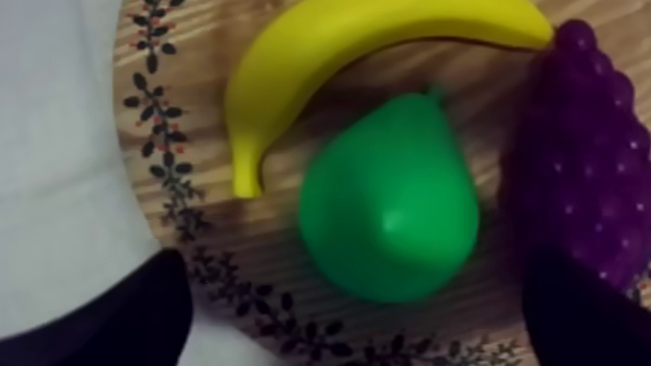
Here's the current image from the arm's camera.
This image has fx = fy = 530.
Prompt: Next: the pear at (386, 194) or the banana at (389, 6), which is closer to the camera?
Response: The pear, it seems.

